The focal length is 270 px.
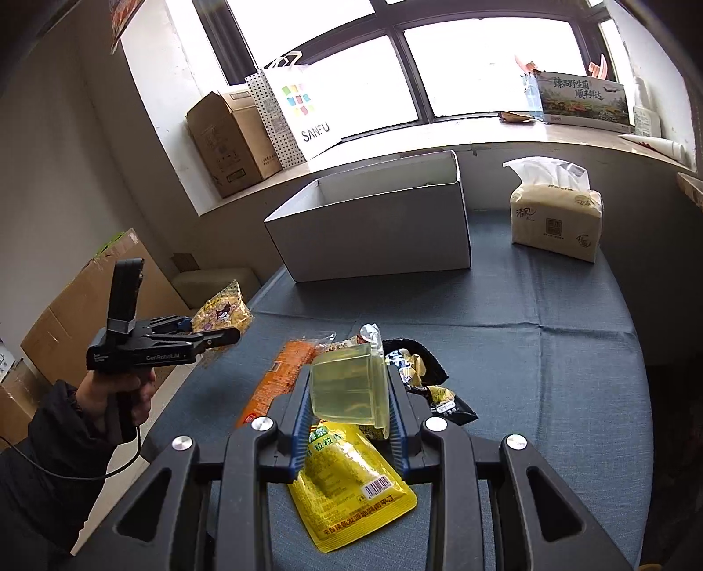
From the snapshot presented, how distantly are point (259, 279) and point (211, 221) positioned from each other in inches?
11.19

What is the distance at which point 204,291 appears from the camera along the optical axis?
1.038 metres

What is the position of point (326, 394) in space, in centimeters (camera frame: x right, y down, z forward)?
(-0.8, 3.7, 10.7)

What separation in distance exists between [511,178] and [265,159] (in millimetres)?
774

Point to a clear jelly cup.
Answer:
[347, 387]

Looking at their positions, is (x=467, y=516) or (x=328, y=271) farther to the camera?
(x=328, y=271)

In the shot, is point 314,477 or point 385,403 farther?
point 314,477

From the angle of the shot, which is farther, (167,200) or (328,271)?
(167,200)

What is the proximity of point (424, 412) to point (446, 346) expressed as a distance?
191 mm

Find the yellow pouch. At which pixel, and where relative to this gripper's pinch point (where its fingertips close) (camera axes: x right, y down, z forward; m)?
[352,483], offset (0.003, 0.096, 0.039)

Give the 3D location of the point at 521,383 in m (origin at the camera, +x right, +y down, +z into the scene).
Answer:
(0.154, 0.070, 0.193)

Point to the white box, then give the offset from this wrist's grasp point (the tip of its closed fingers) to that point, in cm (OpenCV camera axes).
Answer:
(374, 229), offset (3.5, -13.4, 21.3)

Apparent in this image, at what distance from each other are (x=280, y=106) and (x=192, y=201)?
46.9 centimetres

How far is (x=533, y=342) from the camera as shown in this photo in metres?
0.215

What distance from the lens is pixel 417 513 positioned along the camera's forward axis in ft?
0.485

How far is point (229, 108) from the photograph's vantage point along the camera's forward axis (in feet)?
2.134

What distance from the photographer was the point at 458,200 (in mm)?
278

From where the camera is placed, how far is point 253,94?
68.6 cm

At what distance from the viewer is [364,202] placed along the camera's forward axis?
1.053ft

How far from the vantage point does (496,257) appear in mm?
330
